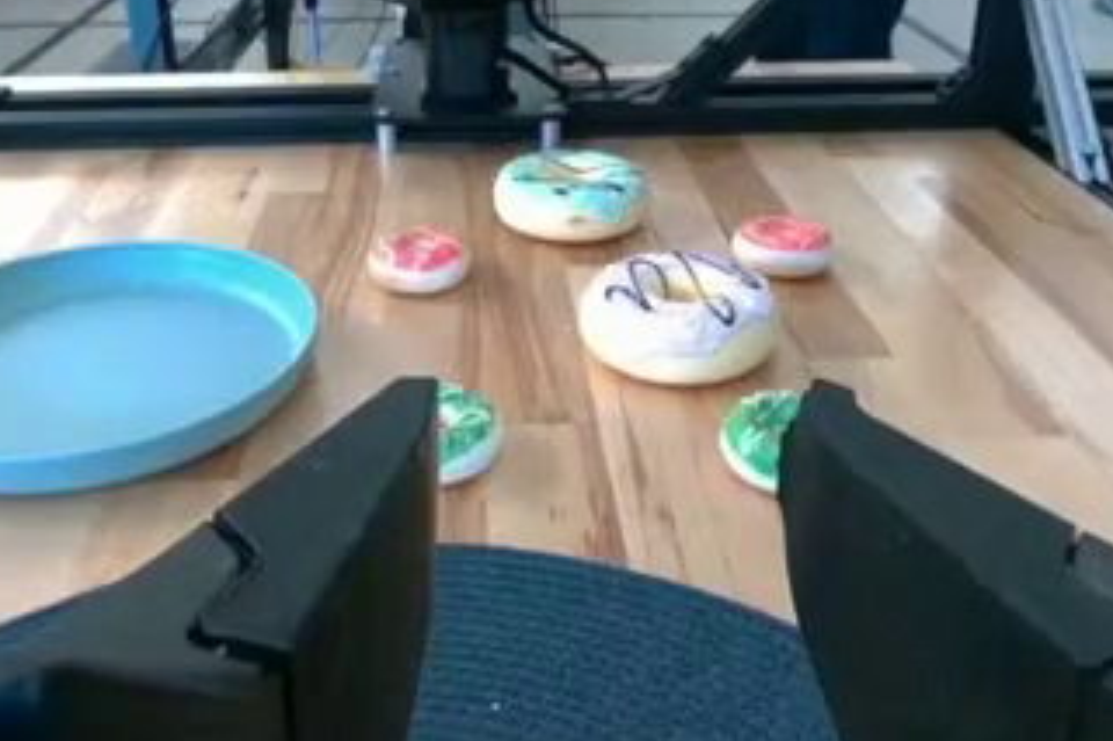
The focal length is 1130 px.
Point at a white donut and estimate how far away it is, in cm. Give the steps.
Pixel: (676, 311)
Opposite edges: (582, 320), (777, 320)
Size in pixels = 777 − 582 = 195 px
Real size ≈ 8.2 cm
Distance = focal length × real size ÷ size in pixels = 1130 × 8.2 ÷ 195 = 47.5 cm
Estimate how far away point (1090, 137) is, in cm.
69.3
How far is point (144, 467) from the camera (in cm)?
39.5
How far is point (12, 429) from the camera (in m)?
0.432
